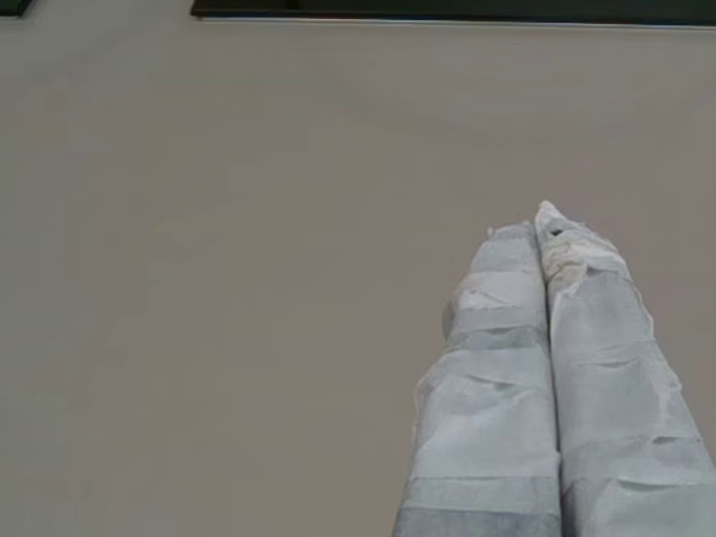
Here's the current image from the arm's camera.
### For the counter seen at (42, 310) and pixel (636, 41), which is farther from the camera?
pixel (636, 41)

### what is distance of pixel (319, 123) to the camera
Use cm.
33

### Which one's further back, pixel (32, 277) or pixel (136, 518)?
pixel (32, 277)

### Tell me how far into the scene pixel (607, 212) sits, measured from the camera. Use cm.
28

### Tell me how far into the scene pixel (682, 276) sits, measured from the camera. Use cm.
26

### Please report the distance between the lens and pixel (129, 194). Use cm.
32

